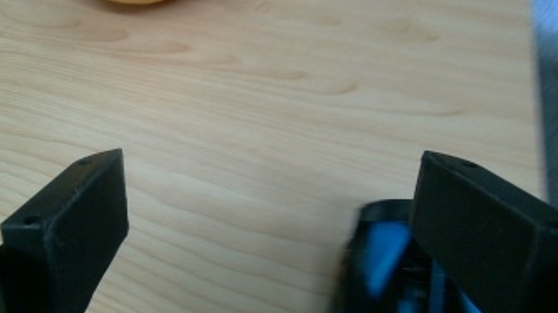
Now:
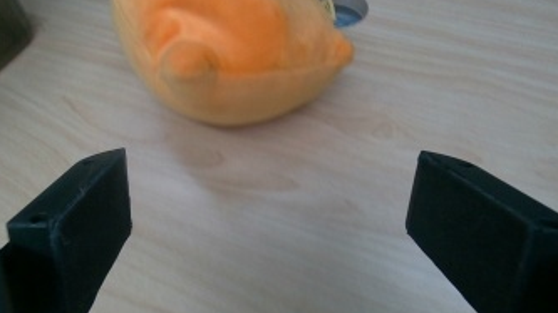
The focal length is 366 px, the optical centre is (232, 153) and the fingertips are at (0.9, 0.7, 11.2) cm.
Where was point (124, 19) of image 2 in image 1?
out of view
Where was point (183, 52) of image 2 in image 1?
out of view
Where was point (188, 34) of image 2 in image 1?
out of view
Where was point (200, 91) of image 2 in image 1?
out of view
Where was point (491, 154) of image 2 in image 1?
[350, 18]
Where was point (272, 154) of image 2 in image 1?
[169, 29]
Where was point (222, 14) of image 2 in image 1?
out of view
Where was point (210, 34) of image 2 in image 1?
out of view
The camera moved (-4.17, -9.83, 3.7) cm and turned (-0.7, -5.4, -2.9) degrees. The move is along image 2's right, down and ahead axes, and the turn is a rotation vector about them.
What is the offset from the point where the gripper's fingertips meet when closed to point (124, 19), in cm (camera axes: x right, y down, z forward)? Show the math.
In image 1: out of view, so can't triangulate
Estimated depth: about 19.2 cm
Right of the camera = (x - centre x) * depth / focal length = (124 - 232) * 19.2 / 366 = -5.7 cm
Down from the camera = (y - centre y) * depth / focal length = (19 - 153) * 19.2 / 366 = -7.0 cm
From the fingertips = (right, down, depth) - fingertips = (-5.7, -7.0, 19.2) - (0.9, 0.7, 11.2) = (-6.6, -7.7, 8.0) cm
Between the fingers? no
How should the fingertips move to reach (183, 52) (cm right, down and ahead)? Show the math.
In image 1: out of view, so can't triangulate
Estimated depth: about 17.1 cm
Right of the camera = (x - centre x) * depth / focal length = (183 - 232) * 17.1 / 366 = -2.3 cm
Down from the camera = (y - centre y) * depth / focal length = (52 - 153) * 17.1 / 366 = -4.7 cm
From the fingertips = (right, down, depth) - fingertips = (-2.3, -4.7, 17.1) - (0.9, 0.7, 11.2) = (-3.2, -5.4, 5.9) cm
Between the fingers? no
